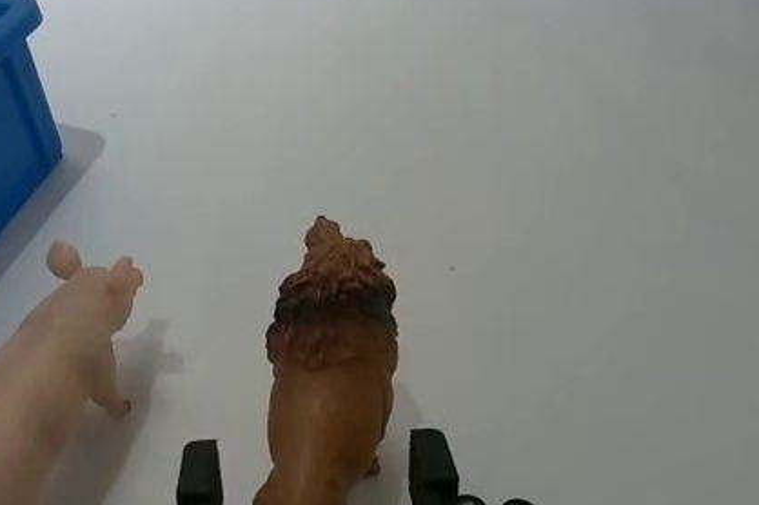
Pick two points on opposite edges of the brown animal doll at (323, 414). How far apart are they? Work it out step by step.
Physical size ≈ 2.8 cm
Opposite edges: (270, 410), (387, 420)
Apparent size = √((387 - 270)² + (420 - 410)²) = 117 px
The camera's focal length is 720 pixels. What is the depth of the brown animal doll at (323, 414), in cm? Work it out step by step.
Distance from the camera = focal length × physical size / apparent size = 720 × 2.8 / 117 = 17.2 cm
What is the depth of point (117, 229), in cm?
29.3
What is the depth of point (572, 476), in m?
0.205
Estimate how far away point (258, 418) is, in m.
0.227
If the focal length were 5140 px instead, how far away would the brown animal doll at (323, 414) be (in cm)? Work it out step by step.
Distance from the camera = focal length × physical size / apparent size = 5140 × 2.8 / 117 = 123.0 cm
